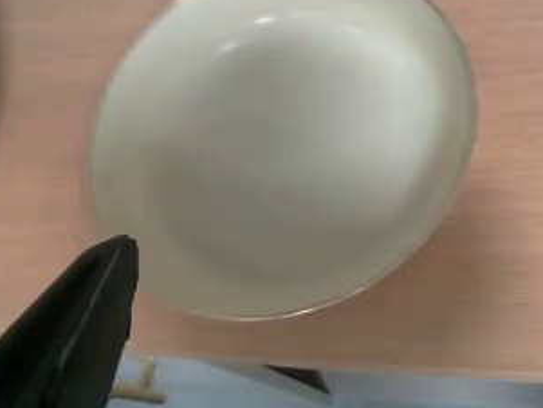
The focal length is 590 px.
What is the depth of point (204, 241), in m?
0.231
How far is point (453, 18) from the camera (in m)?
0.229
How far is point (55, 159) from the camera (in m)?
0.260
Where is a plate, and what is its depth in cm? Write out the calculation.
Position in the image: (284, 127)
Opposite edges: (94, 139), (473, 139)
Apparent size = 473 - 94 = 379 px
Physical size ~ 14.9 cm
Depth = focal length * physical size / apparent size = 590 * 14.9 / 379 = 23.2 cm
